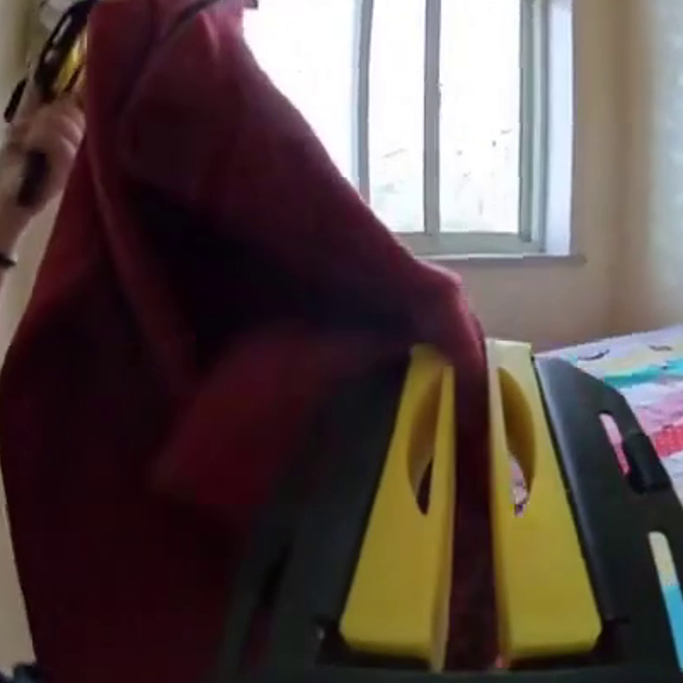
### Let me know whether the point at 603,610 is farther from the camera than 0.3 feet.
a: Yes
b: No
b: No

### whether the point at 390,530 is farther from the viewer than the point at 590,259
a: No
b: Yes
a: No

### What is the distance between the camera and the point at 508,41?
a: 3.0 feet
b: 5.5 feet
b: 5.5 feet

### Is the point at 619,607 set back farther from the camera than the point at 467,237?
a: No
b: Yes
a: No

